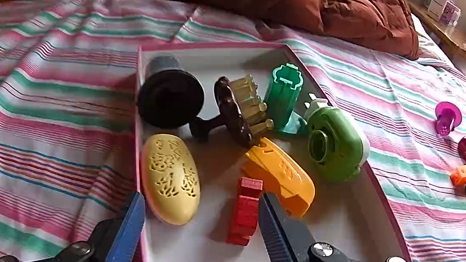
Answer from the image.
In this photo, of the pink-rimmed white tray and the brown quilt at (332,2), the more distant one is the brown quilt.
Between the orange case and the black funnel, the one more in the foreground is the orange case.
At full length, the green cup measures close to 0.06m.
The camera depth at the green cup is 0.23m.
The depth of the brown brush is 0.20m.
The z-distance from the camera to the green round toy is 0.19m.
